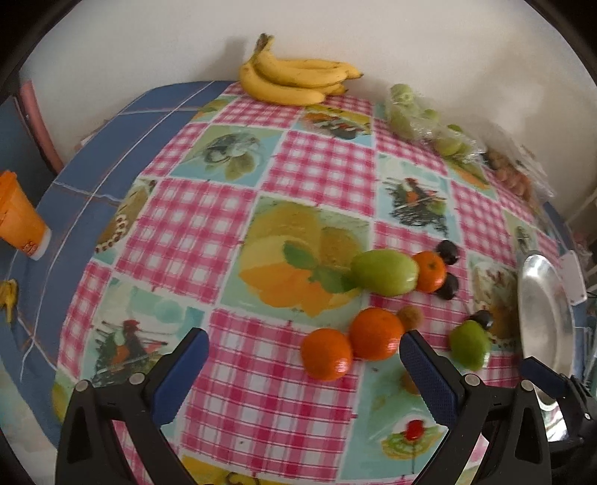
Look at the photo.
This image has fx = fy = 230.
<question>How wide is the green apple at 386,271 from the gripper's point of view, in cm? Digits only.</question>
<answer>3.5</answer>
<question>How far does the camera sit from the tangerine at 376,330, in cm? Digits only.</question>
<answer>14.2</answer>
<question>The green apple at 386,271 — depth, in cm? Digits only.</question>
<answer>16.2</answer>
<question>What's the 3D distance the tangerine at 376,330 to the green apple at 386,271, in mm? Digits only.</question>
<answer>46</answer>
